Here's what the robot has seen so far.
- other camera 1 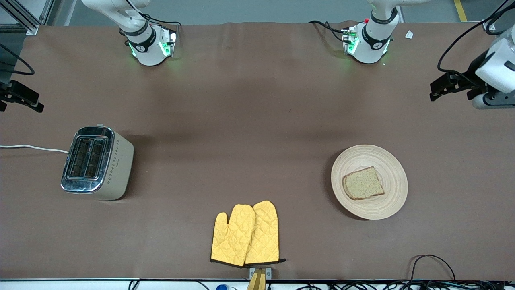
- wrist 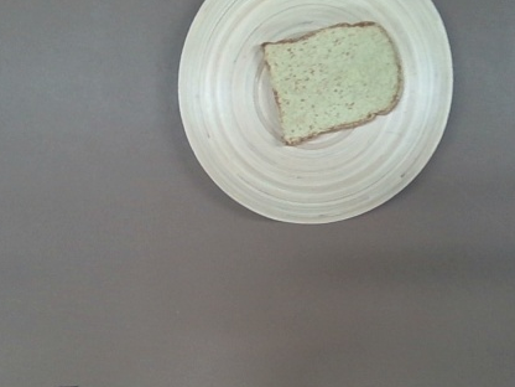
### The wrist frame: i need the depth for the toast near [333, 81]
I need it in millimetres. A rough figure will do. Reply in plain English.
It's about 537 mm away.

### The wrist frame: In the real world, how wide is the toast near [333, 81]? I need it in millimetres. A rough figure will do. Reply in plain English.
About 141 mm across.

